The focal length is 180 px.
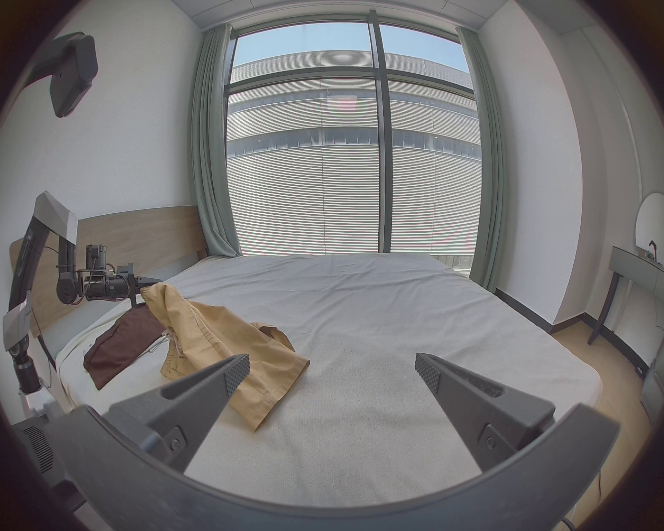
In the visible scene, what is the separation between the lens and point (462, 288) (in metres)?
0.771

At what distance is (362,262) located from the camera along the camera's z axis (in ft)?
3.933

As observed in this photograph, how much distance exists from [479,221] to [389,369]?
159.8cm

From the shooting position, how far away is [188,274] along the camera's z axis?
102.9 centimetres

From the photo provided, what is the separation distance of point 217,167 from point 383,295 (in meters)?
1.557

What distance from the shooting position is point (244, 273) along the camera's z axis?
1.052m

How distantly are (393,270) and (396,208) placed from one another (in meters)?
0.621

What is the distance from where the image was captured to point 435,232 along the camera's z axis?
143.2 cm

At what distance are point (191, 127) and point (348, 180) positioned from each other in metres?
1.517

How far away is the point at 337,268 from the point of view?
110.9cm

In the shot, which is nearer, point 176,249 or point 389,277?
point 389,277

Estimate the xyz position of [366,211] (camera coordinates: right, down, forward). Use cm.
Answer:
(30.2, -47.6, 151.1)

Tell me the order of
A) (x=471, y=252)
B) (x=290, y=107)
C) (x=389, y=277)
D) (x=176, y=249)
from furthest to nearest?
1. (x=471, y=252)
2. (x=290, y=107)
3. (x=176, y=249)
4. (x=389, y=277)

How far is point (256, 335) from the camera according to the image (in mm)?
383

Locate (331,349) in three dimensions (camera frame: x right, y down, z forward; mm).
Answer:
(0, 227, 459)

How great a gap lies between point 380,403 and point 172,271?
1501 millimetres

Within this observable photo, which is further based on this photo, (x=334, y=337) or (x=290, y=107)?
(x=290, y=107)

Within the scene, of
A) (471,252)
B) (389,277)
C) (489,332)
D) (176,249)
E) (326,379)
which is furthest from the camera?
(471,252)

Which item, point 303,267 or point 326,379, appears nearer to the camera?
point 326,379

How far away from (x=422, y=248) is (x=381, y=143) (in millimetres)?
950

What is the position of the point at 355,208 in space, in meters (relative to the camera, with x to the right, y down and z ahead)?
(0.208, -0.490, 1.504)

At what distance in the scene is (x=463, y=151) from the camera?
120.2 centimetres

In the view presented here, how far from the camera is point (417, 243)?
1.467 metres
